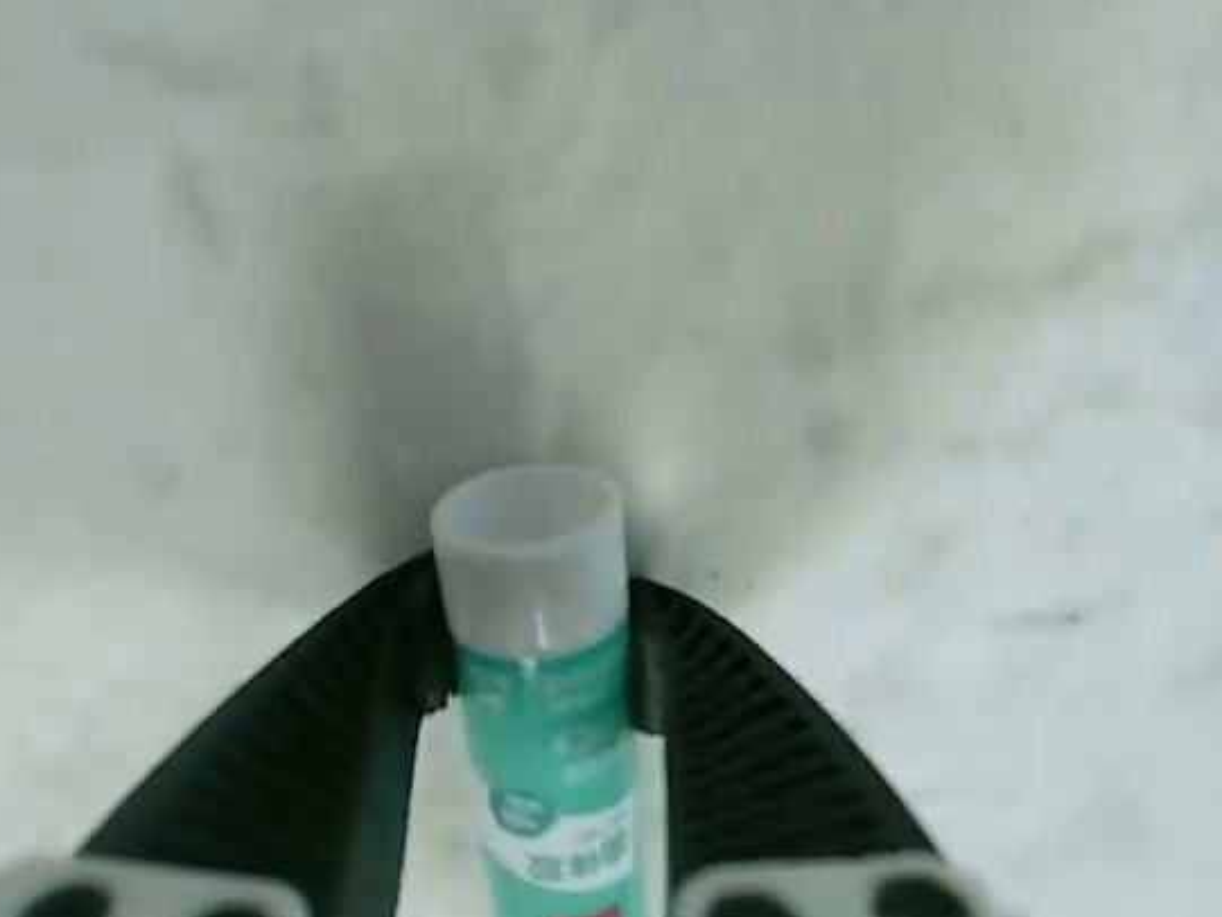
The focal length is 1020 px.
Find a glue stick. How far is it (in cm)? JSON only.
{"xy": [529, 538], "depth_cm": 11.3}
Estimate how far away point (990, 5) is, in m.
0.109
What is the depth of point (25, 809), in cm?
14.9
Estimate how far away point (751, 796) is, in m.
0.090
